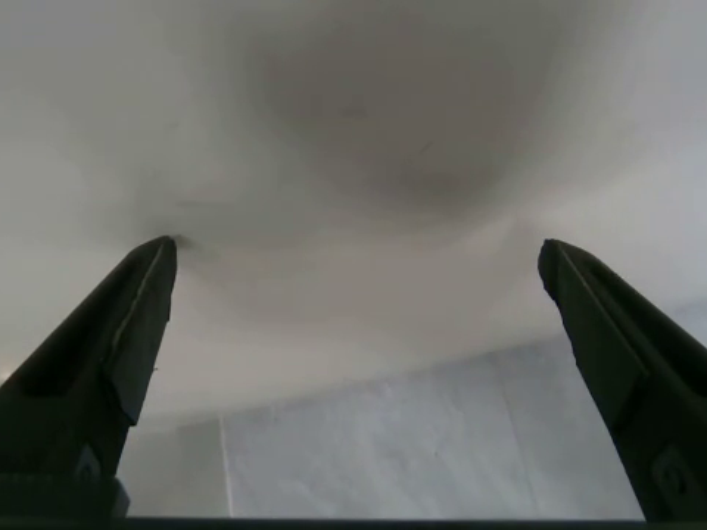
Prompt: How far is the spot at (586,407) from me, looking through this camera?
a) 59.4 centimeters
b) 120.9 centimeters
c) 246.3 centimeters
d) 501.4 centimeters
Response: a)

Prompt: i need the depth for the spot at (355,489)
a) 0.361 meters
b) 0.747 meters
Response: b)

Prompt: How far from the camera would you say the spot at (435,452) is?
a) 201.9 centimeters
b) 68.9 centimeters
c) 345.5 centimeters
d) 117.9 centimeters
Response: b)

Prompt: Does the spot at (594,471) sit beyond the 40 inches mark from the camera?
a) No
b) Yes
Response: a)

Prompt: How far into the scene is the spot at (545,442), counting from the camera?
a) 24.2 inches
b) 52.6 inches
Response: a)

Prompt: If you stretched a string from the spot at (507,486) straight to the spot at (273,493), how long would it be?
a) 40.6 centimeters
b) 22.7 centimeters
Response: a)

